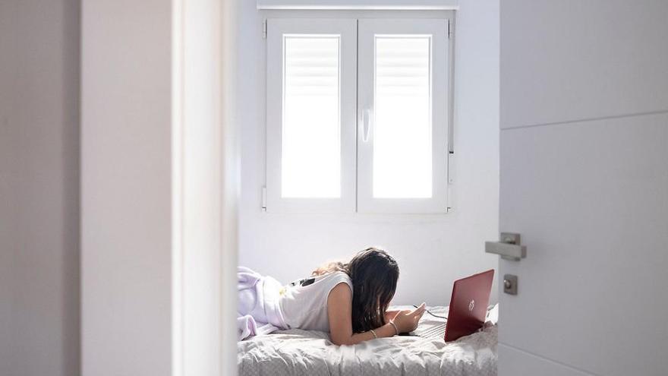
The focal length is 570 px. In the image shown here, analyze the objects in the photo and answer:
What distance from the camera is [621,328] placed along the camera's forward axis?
3.25 feet

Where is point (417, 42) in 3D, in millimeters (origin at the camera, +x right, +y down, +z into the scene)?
(445, -780, 3051)

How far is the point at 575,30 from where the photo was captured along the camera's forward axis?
3.53 ft

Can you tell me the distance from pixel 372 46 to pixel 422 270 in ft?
4.03

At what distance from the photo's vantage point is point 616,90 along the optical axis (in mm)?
984

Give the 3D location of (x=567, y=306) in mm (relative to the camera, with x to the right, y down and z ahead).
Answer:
(447, 227, 1091)

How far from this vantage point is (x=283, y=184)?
10.1ft

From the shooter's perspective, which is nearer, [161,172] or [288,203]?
[161,172]

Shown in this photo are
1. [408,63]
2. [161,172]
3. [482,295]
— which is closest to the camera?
[161,172]

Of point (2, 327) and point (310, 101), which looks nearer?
point (2, 327)

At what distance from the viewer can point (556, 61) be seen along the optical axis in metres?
1.11

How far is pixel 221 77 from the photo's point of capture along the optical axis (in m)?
0.60

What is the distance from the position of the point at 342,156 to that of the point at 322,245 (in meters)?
0.49

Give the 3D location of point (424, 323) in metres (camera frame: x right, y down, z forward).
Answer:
(0.40, 0.60, 2.51)

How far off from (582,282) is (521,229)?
0.17 meters

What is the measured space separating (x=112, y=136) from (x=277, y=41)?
2.62 metres

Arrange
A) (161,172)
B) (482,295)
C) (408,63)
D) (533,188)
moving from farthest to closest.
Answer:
(408,63) > (482,295) > (533,188) > (161,172)

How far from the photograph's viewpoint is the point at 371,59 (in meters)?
3.02

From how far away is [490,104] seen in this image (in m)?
3.08

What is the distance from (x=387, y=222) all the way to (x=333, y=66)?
882mm

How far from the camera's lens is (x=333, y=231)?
3074 millimetres

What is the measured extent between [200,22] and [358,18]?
2589mm

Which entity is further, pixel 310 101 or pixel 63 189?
pixel 310 101
